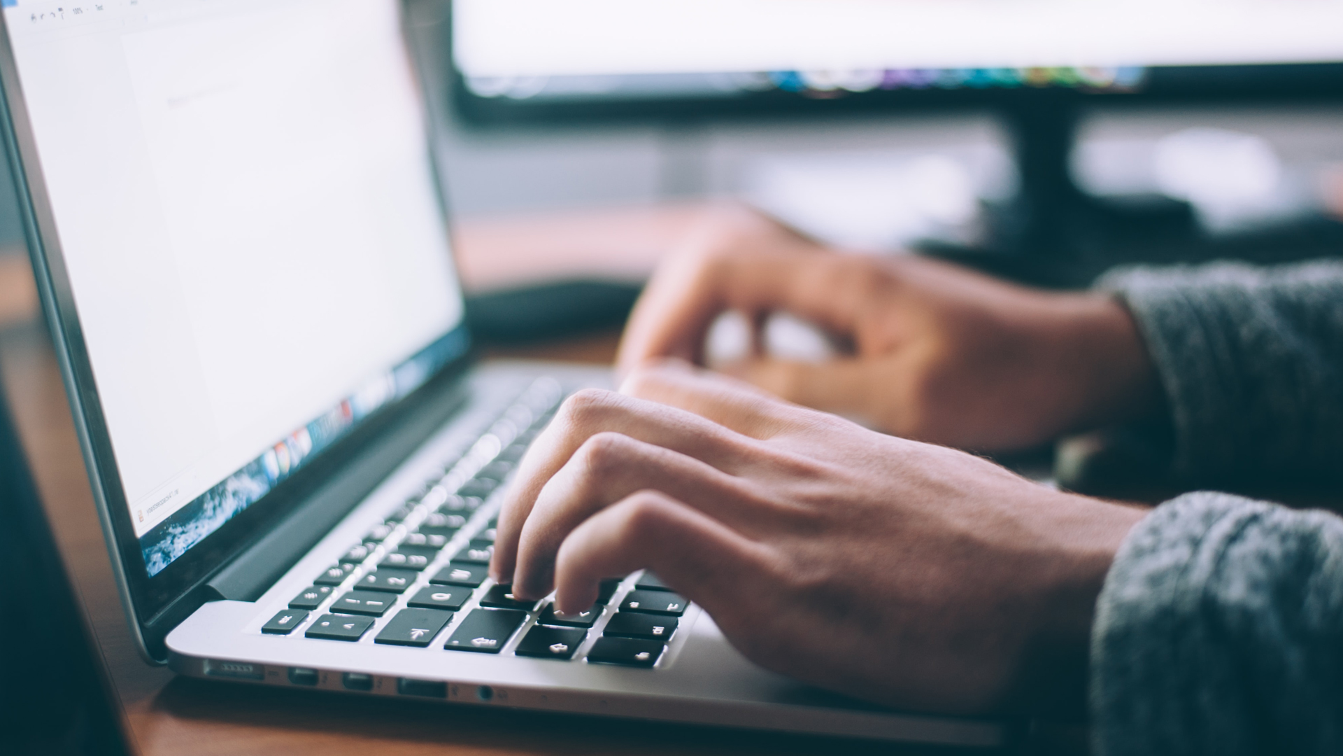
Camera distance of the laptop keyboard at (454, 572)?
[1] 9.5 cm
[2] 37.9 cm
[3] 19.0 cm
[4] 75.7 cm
[2]
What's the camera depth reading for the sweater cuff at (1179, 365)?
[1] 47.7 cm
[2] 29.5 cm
[1]
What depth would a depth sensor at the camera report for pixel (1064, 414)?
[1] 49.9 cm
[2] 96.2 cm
[1]
